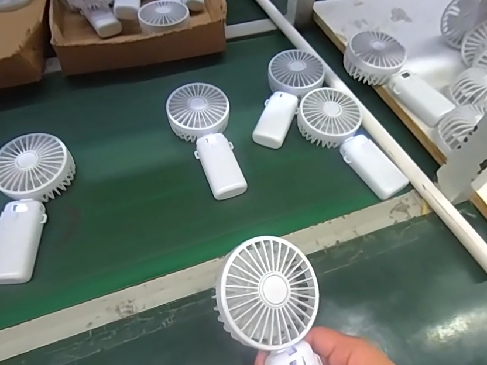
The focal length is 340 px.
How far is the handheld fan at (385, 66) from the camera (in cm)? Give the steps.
Opposite edges: (348, 41), (454, 108)
True size ≈ 18.6 cm
Size in the image = √((454 - 348)² + (108 - 41)²) = 125 px
Depth = focal length × true size / size in the image = 340 × 18.6 / 125 = 50.6 cm
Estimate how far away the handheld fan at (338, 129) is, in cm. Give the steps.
Opposite edges: (302, 97), (408, 183)
True size ≈ 18.9 cm
Size in the image = √((408 - 302)² + (183 - 97)²) = 136 px
Depth = focal length × true size / size in the image = 340 × 18.9 / 136 = 47.2 cm
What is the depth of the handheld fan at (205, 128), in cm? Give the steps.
Opposite edges: (193, 82), (220, 200)
True size ≈ 16.8 cm
Size in the image = √((220 - 193)² + (200 - 82)²) = 121 px
Depth = focal length × true size / size in the image = 340 × 16.8 / 121 = 47.2 cm
